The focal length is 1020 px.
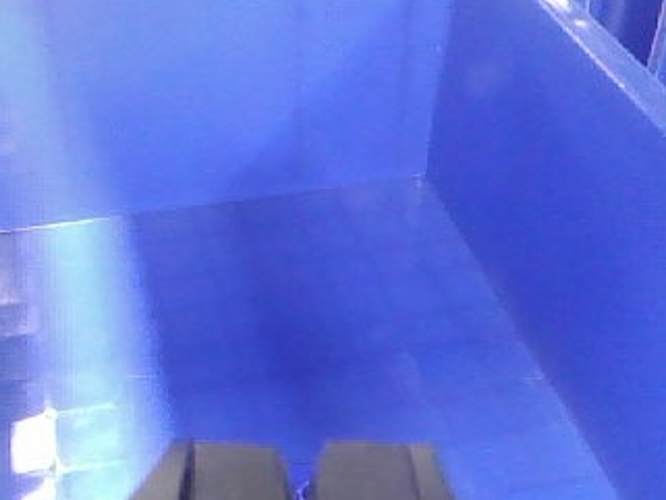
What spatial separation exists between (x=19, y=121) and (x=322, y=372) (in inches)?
8.54

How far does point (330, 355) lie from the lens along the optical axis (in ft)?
1.761

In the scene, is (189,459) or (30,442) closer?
(189,459)

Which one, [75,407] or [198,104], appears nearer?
[75,407]

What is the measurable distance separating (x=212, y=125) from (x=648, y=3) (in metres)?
0.273

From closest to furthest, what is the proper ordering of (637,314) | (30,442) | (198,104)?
(637,314) < (30,442) < (198,104)

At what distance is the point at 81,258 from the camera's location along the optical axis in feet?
1.930

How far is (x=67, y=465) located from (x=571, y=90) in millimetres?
290

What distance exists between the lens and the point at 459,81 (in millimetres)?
595

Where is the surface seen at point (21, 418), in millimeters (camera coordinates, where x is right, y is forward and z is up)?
(-152, 490, -82)

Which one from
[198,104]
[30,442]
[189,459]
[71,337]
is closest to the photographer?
[189,459]

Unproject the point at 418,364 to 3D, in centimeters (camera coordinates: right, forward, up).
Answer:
(4.4, 53.6, -6.0)

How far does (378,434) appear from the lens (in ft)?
1.632

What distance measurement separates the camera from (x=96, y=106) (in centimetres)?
56.8

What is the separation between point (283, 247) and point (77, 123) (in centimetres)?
13.8

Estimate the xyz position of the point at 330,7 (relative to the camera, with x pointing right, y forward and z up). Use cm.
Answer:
(-0.2, 57.8, 13.6)

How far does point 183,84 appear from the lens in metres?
0.577

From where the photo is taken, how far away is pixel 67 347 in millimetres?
530

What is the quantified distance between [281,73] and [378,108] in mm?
68

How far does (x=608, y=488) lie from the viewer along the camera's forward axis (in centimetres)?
47.6

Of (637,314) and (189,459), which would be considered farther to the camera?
(637,314)

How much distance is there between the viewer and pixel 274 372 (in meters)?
0.526

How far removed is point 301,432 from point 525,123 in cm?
19.1
